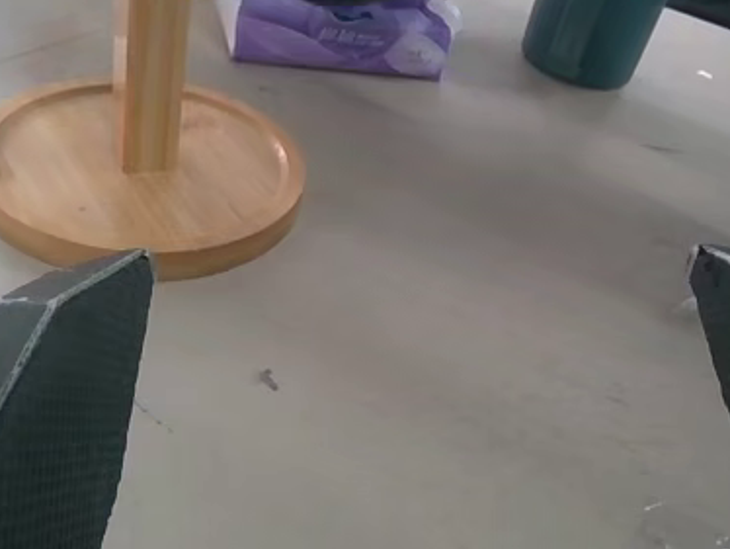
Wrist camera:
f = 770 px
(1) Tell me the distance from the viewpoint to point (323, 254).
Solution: 10.9 inches.
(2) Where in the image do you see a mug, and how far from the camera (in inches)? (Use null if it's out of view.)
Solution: (594, 2), 16.8 inches
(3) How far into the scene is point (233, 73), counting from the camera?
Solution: 15.0 inches.
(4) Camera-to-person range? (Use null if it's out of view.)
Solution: null
